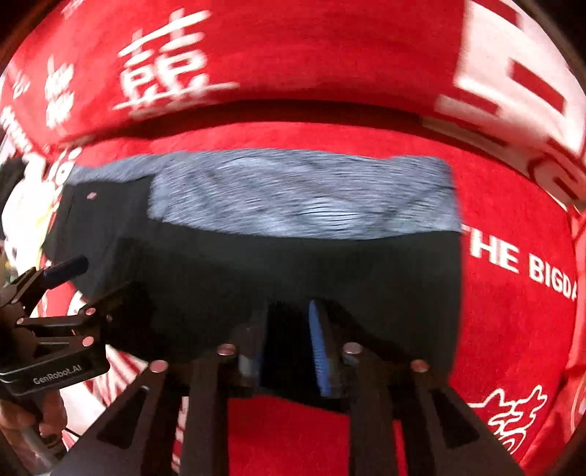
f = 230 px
<question>How much distance separates the camera from the spot at pixel (431,139)? In cm, please. Leave out the unit.</question>
<answer>18.0</answer>
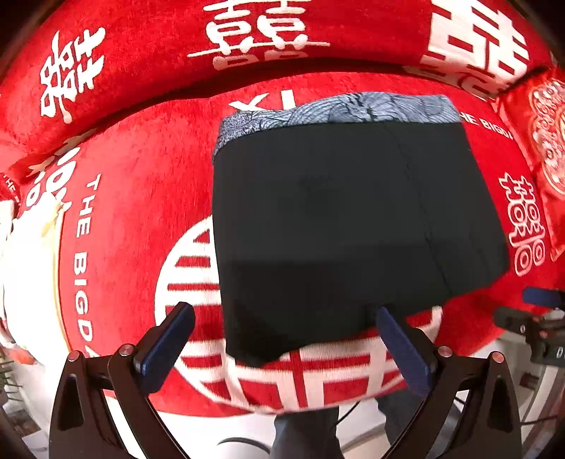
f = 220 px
<question>How much distance separates the camera from the spot at pixel (302,135)? In cm, please. Leave out the unit.</question>
<answer>15.0</answer>
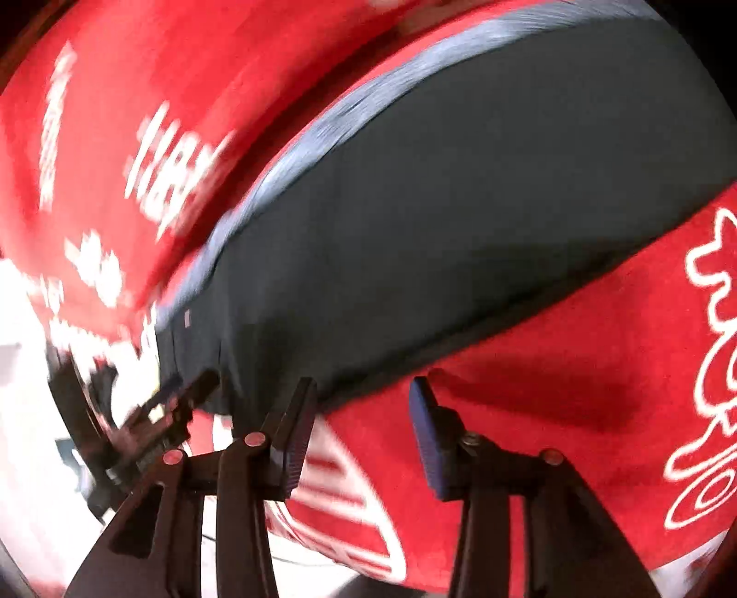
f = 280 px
<question>How much distance separates the camera from the spot at pixel (513,318)? In cm, please. Leave out the unit.</question>
<answer>13.5</answer>
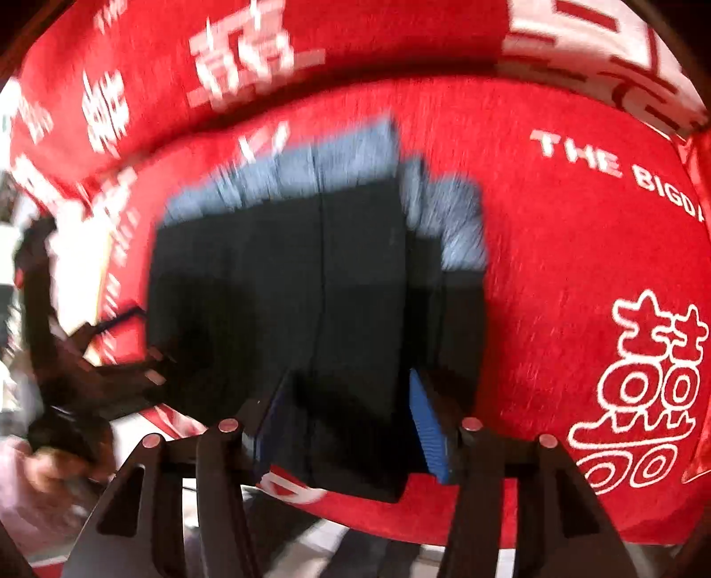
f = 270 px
<question>How much distance separates the camera from the spot at pixel (489,416)? In cm, please. Leave out the unit.</question>
<answer>15.1</answer>
